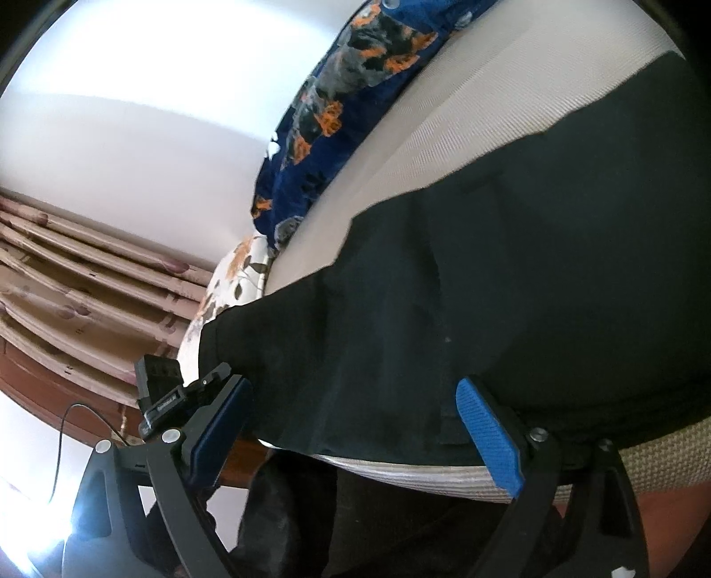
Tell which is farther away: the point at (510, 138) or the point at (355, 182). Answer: point at (355, 182)
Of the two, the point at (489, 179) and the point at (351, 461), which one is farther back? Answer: point at (351, 461)
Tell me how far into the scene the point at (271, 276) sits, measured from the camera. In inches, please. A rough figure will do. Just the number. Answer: 30
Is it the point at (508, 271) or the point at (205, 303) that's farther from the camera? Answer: point at (205, 303)
